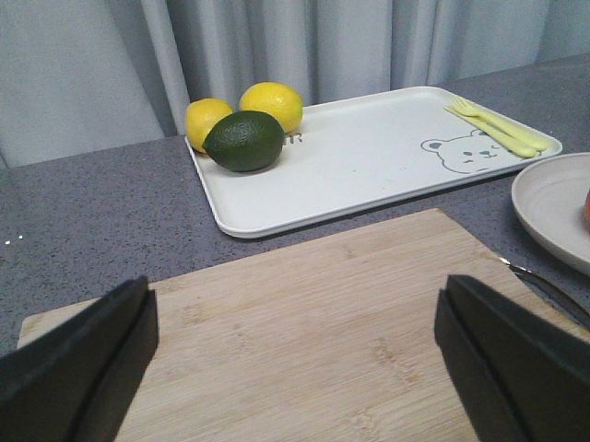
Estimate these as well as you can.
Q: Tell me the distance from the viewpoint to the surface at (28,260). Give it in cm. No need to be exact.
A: About 39 centimetres
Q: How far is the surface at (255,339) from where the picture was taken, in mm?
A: About 280 millimetres
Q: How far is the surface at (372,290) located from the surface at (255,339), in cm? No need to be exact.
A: About 9 centimetres
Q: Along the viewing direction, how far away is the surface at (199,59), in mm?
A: About 612 millimetres
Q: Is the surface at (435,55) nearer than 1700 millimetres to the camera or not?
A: Yes
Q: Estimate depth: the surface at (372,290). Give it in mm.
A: About 311 millimetres
